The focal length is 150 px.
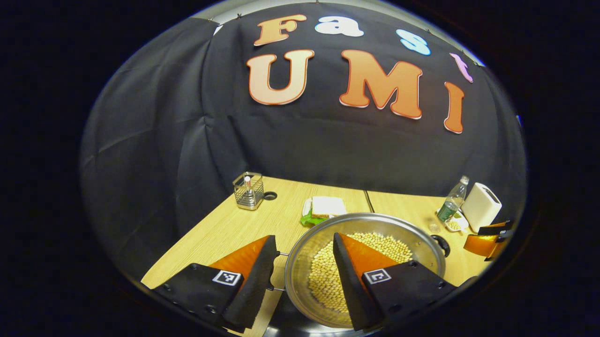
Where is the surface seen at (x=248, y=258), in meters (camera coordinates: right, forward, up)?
(-0.040, 0.094, -0.078)

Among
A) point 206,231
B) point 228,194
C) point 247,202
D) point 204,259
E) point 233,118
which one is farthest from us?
point 228,194

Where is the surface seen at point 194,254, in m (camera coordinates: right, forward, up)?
(-0.285, 0.268, -0.259)

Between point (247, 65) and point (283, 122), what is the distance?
34.3 cm

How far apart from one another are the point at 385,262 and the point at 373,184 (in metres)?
0.602

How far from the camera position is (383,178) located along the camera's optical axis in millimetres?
585

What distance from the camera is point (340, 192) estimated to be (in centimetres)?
61.6

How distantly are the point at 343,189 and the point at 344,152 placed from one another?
7.43 inches

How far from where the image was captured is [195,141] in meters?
0.574

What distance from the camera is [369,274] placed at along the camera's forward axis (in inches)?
2.44

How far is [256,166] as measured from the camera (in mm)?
723

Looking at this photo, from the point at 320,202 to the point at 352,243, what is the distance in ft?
1.180

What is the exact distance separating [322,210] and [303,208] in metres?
0.085

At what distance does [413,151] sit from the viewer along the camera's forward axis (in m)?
0.487

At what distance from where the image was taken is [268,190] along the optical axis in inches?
23.80

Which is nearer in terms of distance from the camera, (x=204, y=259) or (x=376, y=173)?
(x=204, y=259)

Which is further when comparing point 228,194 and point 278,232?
point 228,194

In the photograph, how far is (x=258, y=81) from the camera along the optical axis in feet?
1.603

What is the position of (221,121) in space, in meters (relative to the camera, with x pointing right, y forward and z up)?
(-0.373, 0.615, 0.262)

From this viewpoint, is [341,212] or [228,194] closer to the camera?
[341,212]

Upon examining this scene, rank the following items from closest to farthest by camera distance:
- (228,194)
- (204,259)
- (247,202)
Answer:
(204,259) → (247,202) → (228,194)

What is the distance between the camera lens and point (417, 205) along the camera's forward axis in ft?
1.645

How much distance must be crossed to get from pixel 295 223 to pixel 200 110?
70.5cm
